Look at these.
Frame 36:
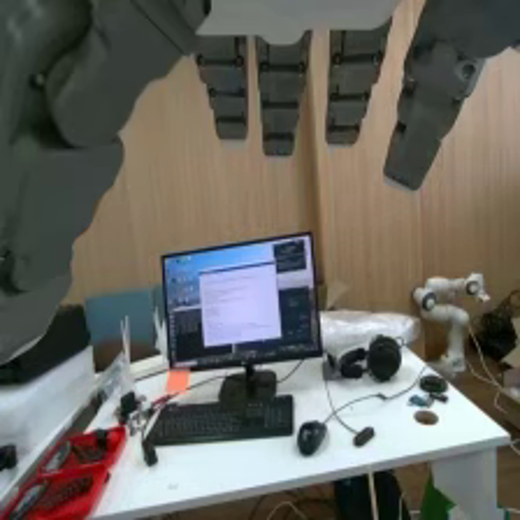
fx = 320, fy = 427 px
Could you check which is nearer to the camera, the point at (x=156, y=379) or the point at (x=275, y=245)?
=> I'd say the point at (x=275, y=245).
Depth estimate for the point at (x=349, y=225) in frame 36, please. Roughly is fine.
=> 248 cm, roughly.
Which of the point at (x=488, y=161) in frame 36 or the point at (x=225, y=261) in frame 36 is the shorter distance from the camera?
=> Closer: the point at (x=225, y=261) in frame 36
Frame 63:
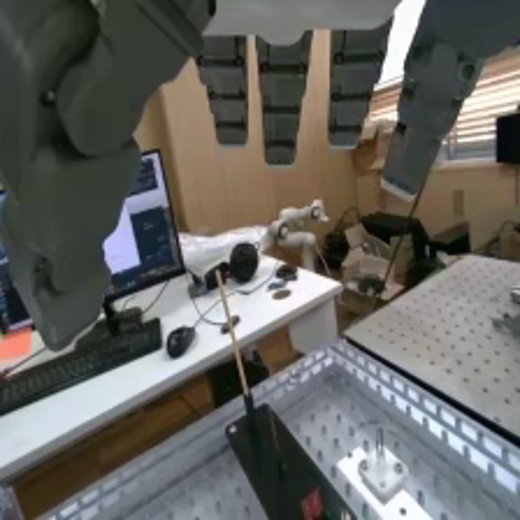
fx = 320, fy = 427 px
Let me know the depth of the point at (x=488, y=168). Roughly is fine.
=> Roughly 227 cm.
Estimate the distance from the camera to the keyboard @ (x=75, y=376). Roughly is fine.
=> Maybe 78 cm.
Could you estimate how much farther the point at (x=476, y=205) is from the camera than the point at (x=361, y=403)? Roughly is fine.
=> 195 cm.
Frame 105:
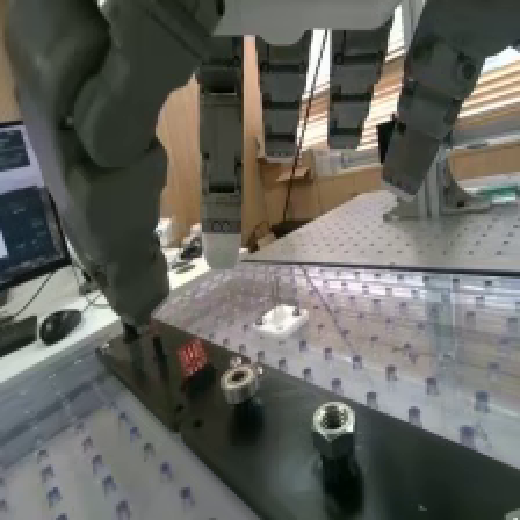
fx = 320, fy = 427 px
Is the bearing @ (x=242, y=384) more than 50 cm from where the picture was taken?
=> No.
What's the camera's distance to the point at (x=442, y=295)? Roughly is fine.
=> About 26 cm from the camera.
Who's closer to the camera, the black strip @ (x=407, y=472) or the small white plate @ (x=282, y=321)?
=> The black strip is in front.
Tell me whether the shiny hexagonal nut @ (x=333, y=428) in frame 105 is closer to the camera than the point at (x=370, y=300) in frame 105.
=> Yes.
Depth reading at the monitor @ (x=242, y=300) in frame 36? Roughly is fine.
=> 108 cm or so.
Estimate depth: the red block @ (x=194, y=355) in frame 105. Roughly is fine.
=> Roughly 23 cm from the viewpoint.
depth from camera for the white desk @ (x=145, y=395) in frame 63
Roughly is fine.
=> Roughly 70 cm from the viewpoint.
